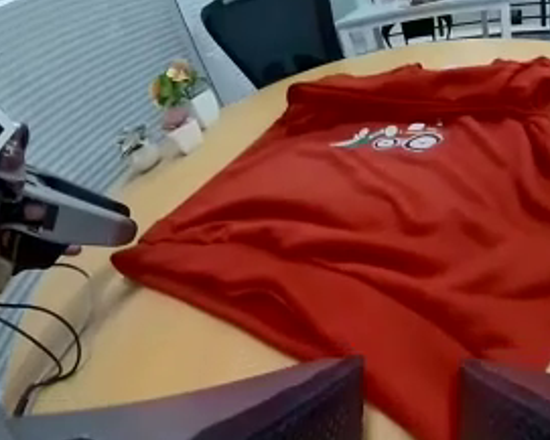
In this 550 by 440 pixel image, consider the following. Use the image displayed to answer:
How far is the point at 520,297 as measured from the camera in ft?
0.372

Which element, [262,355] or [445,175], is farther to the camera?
[445,175]

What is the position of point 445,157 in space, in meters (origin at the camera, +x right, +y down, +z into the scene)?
(0.140, -0.055, 0.227)

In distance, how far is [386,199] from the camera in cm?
21.7

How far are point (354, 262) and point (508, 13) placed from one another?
176.5cm

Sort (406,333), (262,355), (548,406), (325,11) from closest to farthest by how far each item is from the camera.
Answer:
(548,406) < (406,333) < (262,355) < (325,11)

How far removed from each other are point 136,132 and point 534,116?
2.087 feet

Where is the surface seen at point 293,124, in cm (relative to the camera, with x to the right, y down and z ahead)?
(1.9, -12.4, 40.1)

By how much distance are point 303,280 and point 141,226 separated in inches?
12.05

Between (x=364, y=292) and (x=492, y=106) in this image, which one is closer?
(x=364, y=292)

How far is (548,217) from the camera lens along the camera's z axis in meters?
0.129

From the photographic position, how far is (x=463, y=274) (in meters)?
0.136

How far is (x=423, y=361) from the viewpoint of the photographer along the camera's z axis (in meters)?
0.118

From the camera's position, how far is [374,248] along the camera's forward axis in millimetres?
176

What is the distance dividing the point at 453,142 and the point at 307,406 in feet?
0.821

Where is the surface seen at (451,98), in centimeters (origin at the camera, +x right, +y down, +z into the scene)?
(17.2, -13.0, 26.5)

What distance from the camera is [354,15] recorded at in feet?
5.322

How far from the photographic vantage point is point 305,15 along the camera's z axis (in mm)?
820

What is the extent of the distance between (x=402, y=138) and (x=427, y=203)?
12.1 centimetres

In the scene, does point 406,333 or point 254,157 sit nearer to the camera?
point 406,333

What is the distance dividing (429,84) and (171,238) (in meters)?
0.305

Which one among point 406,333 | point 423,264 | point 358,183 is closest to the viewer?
point 406,333

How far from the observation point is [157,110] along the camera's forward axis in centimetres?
97.6
